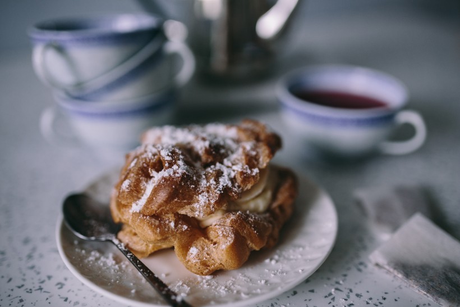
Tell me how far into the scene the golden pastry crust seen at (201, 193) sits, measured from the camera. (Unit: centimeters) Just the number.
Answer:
24.2
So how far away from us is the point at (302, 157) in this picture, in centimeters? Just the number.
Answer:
36.3
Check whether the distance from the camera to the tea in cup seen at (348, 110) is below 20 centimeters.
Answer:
Nope
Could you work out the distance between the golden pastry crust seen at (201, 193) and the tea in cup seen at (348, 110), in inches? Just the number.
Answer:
5.3
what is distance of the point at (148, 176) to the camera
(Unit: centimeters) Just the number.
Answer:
25.1
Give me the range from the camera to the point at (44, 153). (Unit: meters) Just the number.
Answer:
0.371
